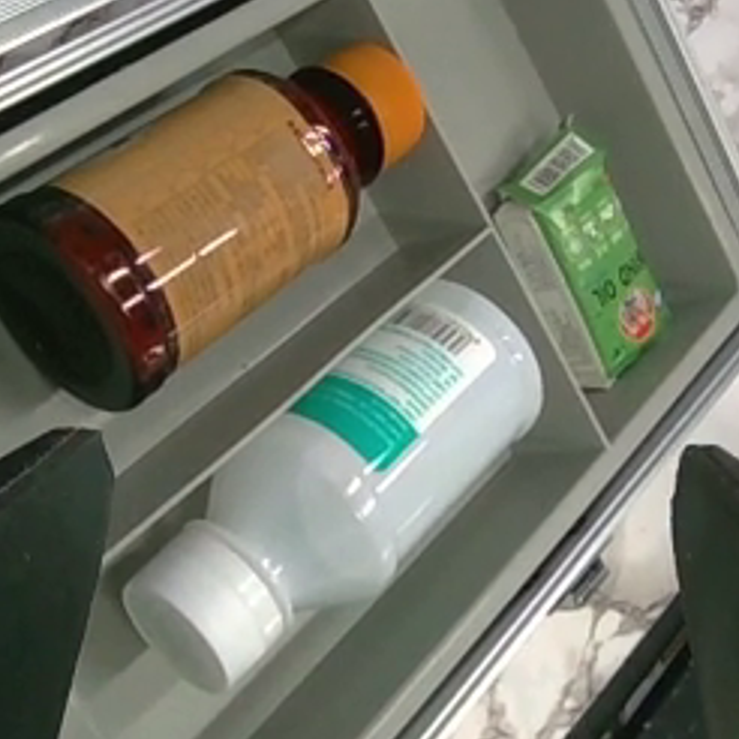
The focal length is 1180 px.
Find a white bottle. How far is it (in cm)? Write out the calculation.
Pixel: (343, 485)
Opposite edges: (163, 653), (518, 334)
Apparent size = sqrt((518 - 163)**2 + (653 - 334)**2) = 477 px
True size ~ 10.2 cm
Depth = focal length * true size / apparent size = 1180 * 10.2 / 477 = 25.2 cm
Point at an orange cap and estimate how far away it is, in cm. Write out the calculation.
Pixel: (371, 70)
Opposite edges: (354, 47), (415, 143)
Apparent size = sqrt((415 - 354)**2 + (143 - 47)**2) = 114 px
True size ~ 2.6 cm
Depth = focal length * true size / apparent size = 1180 * 2.6 / 114 = 26.9 cm
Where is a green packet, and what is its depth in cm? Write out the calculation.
Pixel: (563, 223)
Opposite edges: (533, 156), (634, 357)
Apparent size = sqrt((634 - 533)**2 + (357 - 156)**2) = 225 px
True size ~ 6.3 cm
Depth = focal length * true size / apparent size = 1180 * 6.3 / 225 = 33.0 cm
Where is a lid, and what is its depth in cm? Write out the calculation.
Pixel: (202, 611)
Opposite edges: (156, 559), (260, 663)
Apparent size = sqrt((260 - 156)**2 + (663 - 559)**2) = 147 px
True size ~ 2.8 cm
Depth = focal length * true size / apparent size = 1180 * 2.8 / 147 = 22.5 cm
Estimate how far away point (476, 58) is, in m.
0.331
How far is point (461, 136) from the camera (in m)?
0.324
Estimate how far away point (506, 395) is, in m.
0.263
